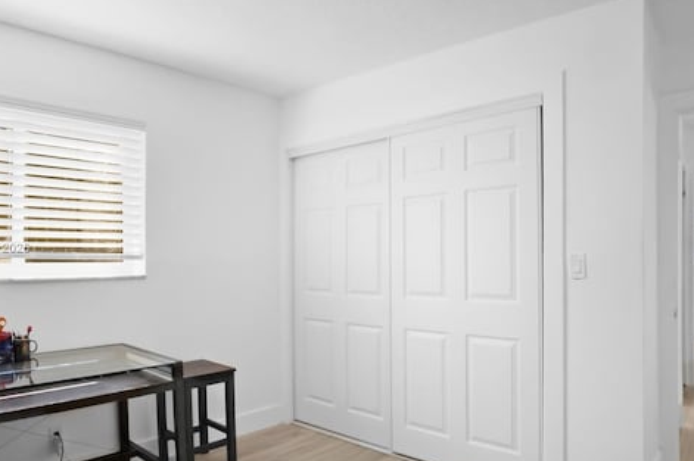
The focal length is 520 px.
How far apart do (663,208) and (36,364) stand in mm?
3653

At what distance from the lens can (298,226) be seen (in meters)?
4.22

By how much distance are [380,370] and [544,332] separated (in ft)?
3.90

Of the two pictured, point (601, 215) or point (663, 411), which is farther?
point (663, 411)

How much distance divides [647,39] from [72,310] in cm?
344

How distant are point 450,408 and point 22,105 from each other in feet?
10.1

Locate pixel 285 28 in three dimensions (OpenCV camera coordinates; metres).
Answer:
(-0.35, -1.14, 2.98)

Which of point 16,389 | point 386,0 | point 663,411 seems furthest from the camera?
point 663,411

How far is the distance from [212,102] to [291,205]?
101 centimetres

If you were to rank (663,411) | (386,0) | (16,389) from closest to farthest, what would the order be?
(16,389) → (386,0) → (663,411)

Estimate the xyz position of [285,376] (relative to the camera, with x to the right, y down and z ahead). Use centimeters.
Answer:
(-50, 118, 416)

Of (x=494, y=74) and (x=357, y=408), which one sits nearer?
(x=494, y=74)

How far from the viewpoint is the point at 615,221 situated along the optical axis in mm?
2715

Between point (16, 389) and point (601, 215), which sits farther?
point (601, 215)

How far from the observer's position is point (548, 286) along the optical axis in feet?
9.51

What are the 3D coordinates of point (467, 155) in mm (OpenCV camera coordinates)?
(724, -451, 3237)

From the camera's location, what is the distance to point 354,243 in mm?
3829

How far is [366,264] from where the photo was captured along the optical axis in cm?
376

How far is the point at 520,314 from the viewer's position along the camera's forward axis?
3009 millimetres

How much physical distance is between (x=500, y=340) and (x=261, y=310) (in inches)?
72.7

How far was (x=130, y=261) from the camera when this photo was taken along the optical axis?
3.34 meters

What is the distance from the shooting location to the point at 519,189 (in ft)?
9.96

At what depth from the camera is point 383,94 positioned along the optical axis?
11.9ft
